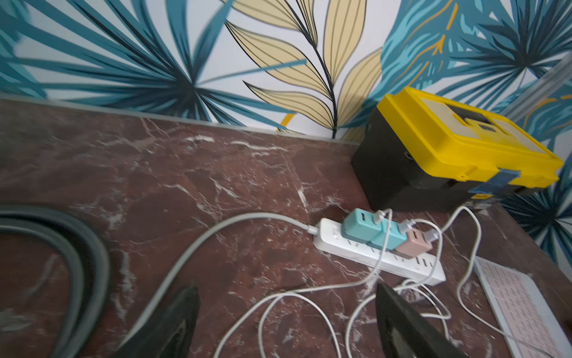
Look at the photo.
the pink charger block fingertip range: 11 inches
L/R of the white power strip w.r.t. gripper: right
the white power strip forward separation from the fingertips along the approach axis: 6 inches
